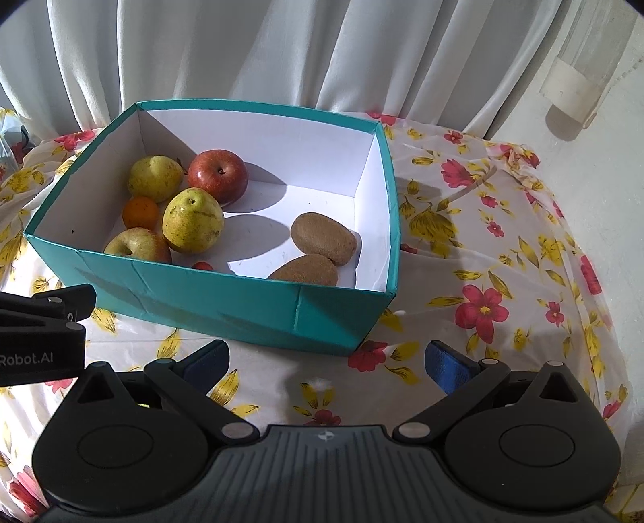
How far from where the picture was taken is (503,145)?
454 millimetres

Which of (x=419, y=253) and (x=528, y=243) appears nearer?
(x=419, y=253)

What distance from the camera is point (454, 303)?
304 mm

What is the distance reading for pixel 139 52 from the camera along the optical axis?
287 millimetres

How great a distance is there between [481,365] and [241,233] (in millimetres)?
272

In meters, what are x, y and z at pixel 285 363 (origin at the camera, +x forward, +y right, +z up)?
(0.242, -0.034, -0.077)

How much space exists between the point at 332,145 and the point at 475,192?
267mm

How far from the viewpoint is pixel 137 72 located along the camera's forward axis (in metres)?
0.314

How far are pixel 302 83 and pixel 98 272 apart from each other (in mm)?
426

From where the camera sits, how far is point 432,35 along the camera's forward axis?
353mm

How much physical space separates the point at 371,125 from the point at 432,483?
0.307 meters

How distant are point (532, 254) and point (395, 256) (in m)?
0.334

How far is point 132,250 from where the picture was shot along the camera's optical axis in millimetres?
217

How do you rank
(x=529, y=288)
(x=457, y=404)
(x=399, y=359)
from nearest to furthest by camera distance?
(x=457, y=404)
(x=399, y=359)
(x=529, y=288)

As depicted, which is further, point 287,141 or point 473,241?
point 473,241

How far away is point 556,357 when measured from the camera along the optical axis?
0.286m

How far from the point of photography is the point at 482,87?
0.456m

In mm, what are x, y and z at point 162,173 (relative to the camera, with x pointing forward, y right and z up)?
(275, -175, 105)

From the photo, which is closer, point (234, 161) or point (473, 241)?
point (234, 161)

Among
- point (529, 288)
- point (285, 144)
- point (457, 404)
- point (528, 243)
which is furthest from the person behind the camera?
point (528, 243)

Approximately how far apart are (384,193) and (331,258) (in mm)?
79

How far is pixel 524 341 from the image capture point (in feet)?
0.955

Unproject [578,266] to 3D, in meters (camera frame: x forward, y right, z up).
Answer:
(0.369, 0.422, 0.008)
